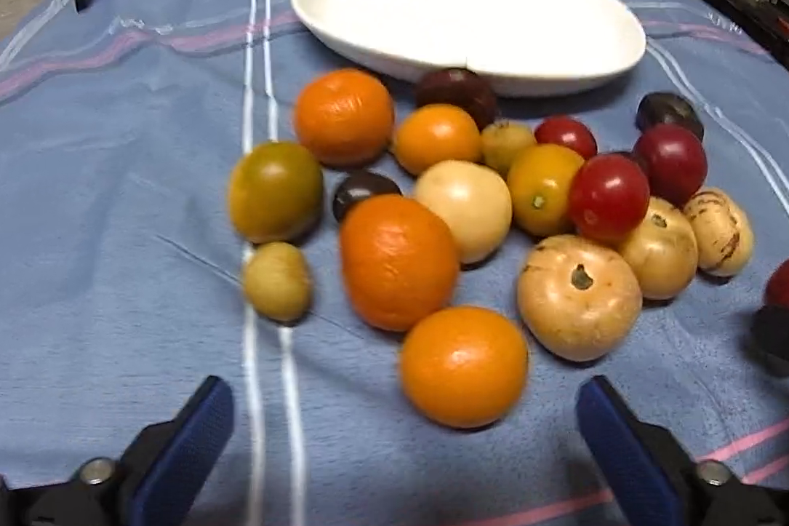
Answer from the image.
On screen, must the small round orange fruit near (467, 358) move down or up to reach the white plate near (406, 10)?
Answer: up
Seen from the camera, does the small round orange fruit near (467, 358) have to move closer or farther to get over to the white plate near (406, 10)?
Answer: farther
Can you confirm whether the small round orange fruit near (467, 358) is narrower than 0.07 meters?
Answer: yes
